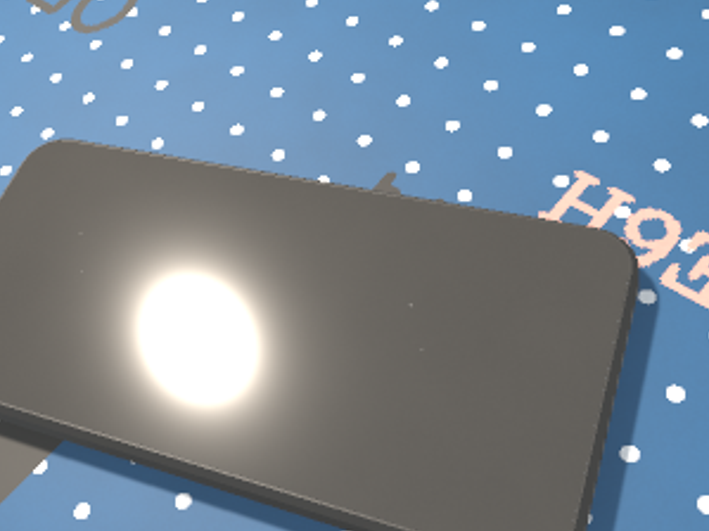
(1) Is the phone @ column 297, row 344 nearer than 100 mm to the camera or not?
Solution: nope
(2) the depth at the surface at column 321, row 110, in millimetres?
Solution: Estimated at 267 mm.
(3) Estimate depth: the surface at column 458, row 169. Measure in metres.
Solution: Approximately 0.248 m.
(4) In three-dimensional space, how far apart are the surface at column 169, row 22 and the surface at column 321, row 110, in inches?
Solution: It comes to 2.5 in.
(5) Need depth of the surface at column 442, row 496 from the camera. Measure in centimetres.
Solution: That's 19.7 cm.
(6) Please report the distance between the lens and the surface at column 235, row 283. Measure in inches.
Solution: Depth: 9.1 in.
